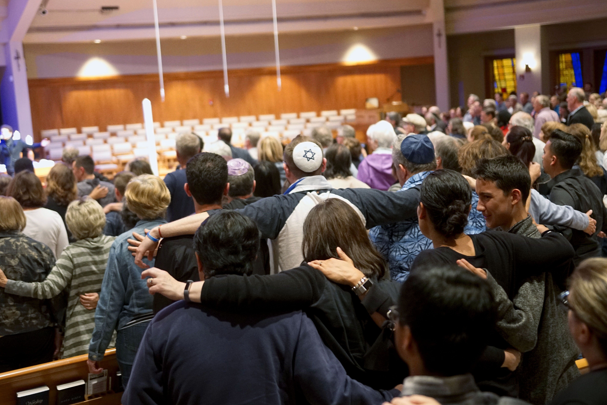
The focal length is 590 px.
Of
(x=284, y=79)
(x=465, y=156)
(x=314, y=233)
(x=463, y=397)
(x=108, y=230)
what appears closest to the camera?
(x=463, y=397)

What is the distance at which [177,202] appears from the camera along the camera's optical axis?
454cm

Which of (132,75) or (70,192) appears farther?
(132,75)

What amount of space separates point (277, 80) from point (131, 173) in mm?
14516

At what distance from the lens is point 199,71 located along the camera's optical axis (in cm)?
1854

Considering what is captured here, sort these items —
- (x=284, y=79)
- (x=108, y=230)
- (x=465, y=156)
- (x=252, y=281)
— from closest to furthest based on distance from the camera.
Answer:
(x=252, y=281) < (x=465, y=156) < (x=108, y=230) < (x=284, y=79)

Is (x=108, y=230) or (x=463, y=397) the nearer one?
(x=463, y=397)

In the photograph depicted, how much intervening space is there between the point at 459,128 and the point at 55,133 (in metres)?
12.9

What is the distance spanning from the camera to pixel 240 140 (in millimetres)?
16140

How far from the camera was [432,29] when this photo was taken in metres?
18.5

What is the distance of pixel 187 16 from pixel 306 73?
182 inches

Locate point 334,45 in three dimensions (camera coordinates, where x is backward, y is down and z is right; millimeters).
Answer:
(-18983, -5037, 993)

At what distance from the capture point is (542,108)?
28.6 feet

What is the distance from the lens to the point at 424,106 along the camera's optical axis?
16.5 metres

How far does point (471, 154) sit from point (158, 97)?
1645cm

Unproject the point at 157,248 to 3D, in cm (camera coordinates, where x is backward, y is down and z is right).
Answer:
(-260, 20, -64)

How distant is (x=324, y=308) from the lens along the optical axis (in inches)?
73.1

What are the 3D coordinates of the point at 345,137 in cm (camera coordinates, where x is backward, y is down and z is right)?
(-650, -71, 46)

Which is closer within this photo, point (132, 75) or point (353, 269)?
point (353, 269)

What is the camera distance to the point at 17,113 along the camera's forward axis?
50.5 ft

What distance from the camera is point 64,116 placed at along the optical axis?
57.3 ft

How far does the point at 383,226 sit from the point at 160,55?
11.5m

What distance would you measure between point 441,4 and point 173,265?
16475mm
